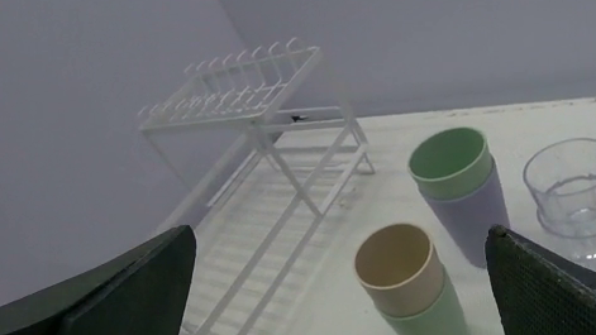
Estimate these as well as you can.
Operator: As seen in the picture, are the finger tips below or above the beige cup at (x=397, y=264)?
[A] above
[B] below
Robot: A
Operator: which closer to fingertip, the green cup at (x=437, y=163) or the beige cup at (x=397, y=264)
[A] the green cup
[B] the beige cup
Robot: B
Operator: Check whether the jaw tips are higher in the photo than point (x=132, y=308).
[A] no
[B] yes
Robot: B
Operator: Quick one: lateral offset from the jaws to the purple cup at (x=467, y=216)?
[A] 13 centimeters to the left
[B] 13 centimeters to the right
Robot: B
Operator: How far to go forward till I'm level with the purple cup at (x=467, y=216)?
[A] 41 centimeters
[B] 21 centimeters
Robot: B
